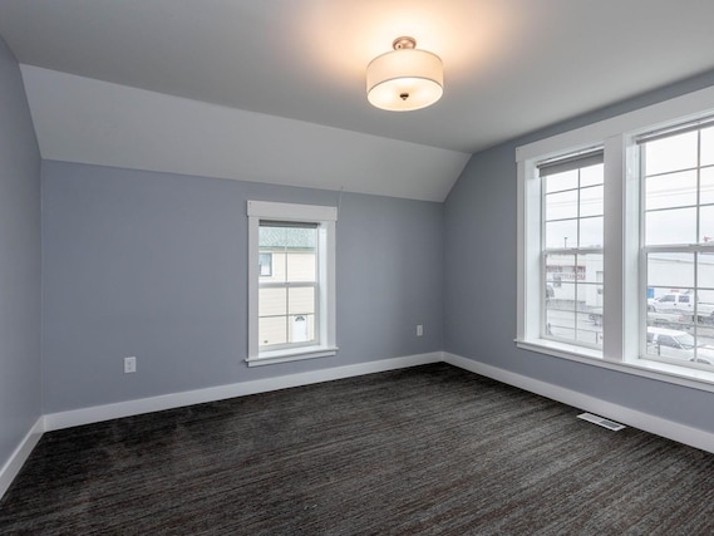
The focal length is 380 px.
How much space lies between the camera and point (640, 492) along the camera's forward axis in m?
2.01

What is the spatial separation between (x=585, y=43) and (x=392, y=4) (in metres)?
1.15

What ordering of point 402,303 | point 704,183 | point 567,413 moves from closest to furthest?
1. point 704,183
2. point 567,413
3. point 402,303

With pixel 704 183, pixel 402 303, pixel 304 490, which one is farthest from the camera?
pixel 402 303

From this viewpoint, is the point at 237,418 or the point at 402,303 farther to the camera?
the point at 402,303

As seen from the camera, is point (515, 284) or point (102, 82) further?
point (515, 284)

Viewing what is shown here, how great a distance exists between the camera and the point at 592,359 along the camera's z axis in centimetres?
306

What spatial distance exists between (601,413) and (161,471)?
320cm

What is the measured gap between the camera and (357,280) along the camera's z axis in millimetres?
4245

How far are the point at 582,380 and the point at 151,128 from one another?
4.02 meters

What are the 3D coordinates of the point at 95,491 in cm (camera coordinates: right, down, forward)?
(-143, 122, 215)

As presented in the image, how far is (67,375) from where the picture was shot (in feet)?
9.84

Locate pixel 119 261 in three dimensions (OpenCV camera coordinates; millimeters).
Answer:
(-1912, -50, 3165)

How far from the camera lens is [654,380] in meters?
2.68

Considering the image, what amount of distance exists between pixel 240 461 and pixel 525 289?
2.83 m

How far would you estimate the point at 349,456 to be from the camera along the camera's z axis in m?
2.49

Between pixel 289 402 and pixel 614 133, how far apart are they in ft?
11.4

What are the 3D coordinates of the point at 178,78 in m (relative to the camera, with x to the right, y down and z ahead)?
(-1.17, -1.25, 2.56)

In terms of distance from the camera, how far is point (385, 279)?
174 inches

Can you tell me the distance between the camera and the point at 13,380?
2.31 metres

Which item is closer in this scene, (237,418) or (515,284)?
(237,418)

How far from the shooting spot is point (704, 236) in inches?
99.8

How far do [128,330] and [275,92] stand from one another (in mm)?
2234
